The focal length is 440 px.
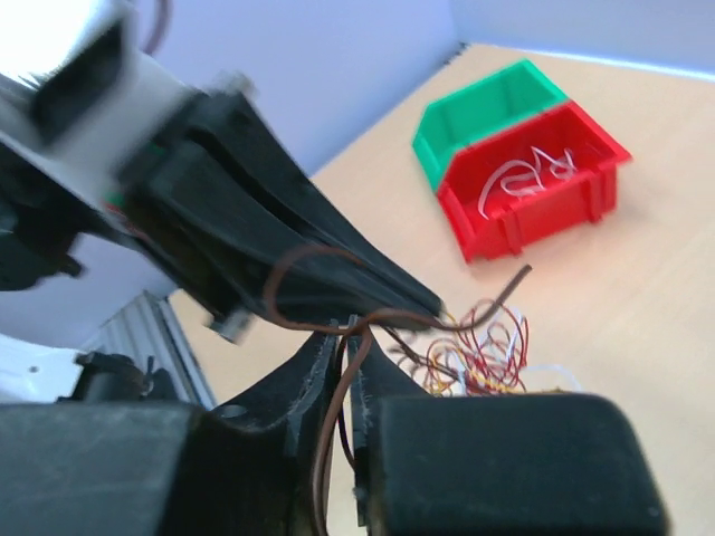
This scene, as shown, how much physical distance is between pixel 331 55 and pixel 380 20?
0.109 metres

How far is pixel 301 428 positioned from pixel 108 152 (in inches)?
5.37

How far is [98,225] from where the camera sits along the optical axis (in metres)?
0.218

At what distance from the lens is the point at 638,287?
0.415 m

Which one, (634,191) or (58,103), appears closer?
(58,103)

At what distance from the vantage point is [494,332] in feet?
1.467

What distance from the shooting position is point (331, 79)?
29.23 inches

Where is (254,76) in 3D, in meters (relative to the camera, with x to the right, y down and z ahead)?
(-0.161, -0.298, 0.671)

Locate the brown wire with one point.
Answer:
(327, 429)

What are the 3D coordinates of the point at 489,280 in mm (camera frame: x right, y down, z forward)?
(143, 10, 486)

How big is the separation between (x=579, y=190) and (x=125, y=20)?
1.368 ft

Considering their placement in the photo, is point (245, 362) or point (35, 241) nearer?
point (35, 241)

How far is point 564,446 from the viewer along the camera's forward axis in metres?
0.032

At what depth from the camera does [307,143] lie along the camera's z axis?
77.6cm

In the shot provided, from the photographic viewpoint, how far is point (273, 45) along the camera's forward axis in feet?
2.178

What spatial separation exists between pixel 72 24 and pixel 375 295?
0.130 m

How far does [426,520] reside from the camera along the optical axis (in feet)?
0.094

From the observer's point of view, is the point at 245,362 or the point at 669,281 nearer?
the point at 669,281
